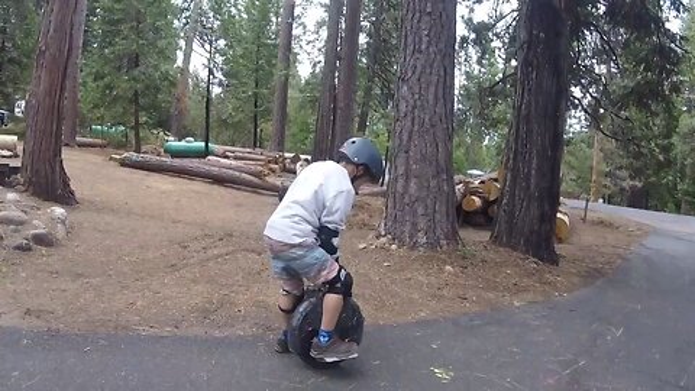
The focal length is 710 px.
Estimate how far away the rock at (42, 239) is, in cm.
780.5
